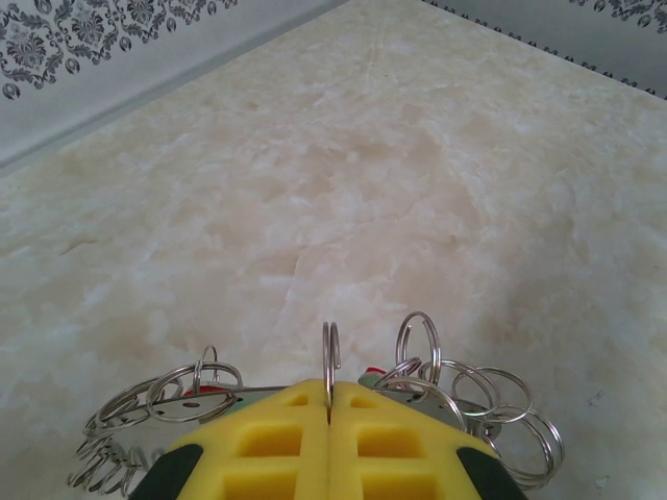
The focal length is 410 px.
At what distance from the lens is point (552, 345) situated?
30.2cm

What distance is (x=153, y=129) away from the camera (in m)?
0.414

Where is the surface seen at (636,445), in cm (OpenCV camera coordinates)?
(20.2, 12.5, 26.5)

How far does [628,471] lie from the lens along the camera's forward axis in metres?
0.255

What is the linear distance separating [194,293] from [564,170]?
0.379 metres

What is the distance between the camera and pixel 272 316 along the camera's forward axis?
303mm

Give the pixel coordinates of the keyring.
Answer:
[330, 359]

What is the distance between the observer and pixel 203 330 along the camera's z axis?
292 mm

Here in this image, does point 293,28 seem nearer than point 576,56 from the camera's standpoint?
Yes

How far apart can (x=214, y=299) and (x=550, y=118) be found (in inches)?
16.74

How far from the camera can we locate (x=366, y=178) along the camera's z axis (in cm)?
39.2

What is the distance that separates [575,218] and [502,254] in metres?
0.093

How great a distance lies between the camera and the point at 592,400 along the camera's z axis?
0.280 meters

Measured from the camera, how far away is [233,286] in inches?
12.38

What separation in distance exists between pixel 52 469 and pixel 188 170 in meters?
0.253

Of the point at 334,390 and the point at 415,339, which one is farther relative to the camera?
the point at 415,339

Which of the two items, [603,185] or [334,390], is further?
[603,185]

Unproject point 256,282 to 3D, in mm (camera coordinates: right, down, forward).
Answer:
(-54, 23, 318)
